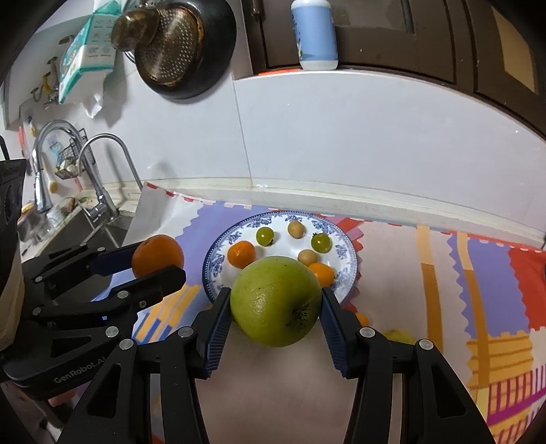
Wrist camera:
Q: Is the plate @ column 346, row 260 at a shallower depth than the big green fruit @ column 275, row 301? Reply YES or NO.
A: NO
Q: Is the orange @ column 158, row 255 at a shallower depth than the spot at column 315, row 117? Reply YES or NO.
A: YES
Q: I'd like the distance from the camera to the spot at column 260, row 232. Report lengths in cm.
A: I'd say 31.7 cm.
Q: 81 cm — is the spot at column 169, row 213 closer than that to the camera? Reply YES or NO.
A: YES
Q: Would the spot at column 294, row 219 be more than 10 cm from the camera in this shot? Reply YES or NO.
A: YES
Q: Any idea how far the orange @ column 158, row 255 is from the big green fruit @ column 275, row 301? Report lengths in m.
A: Roughly 0.094 m in a straight line.
